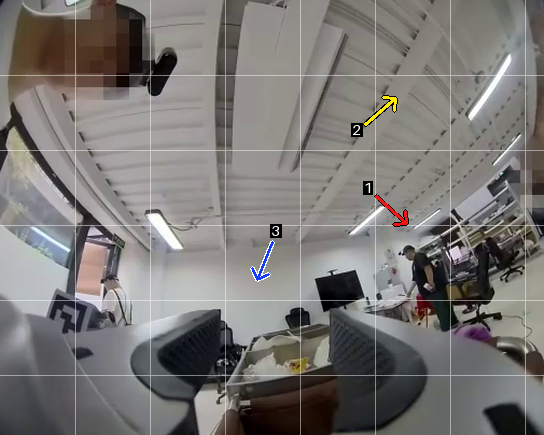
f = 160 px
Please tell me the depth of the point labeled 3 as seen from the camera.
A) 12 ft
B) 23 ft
A

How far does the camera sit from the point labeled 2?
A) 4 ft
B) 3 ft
A

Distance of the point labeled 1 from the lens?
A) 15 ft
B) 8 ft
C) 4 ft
A

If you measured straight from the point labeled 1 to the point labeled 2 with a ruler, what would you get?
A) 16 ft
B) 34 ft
A

